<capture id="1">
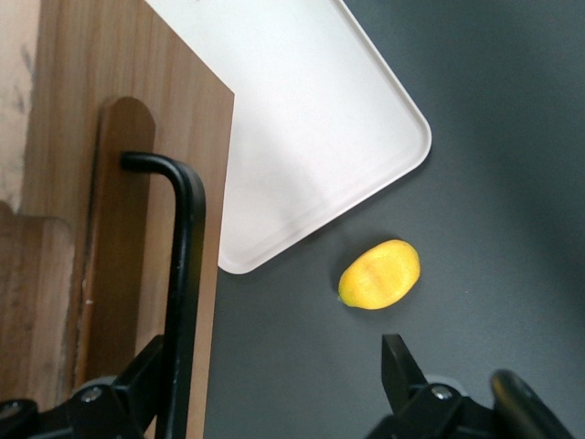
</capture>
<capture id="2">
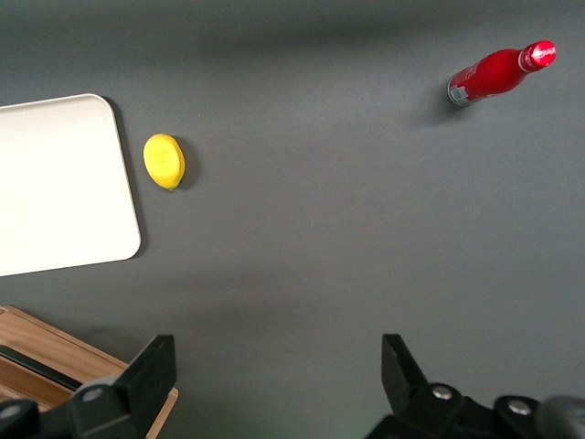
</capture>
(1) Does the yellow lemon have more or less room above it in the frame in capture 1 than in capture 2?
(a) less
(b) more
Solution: b
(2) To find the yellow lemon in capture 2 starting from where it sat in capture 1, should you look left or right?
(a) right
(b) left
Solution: b
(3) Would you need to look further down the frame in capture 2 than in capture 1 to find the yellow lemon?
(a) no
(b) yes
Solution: a
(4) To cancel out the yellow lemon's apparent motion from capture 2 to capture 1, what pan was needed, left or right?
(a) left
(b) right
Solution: b
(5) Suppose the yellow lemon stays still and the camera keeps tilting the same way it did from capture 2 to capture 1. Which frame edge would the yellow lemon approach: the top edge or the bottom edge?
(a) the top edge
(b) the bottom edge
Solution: b
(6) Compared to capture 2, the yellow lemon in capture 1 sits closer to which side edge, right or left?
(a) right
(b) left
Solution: a
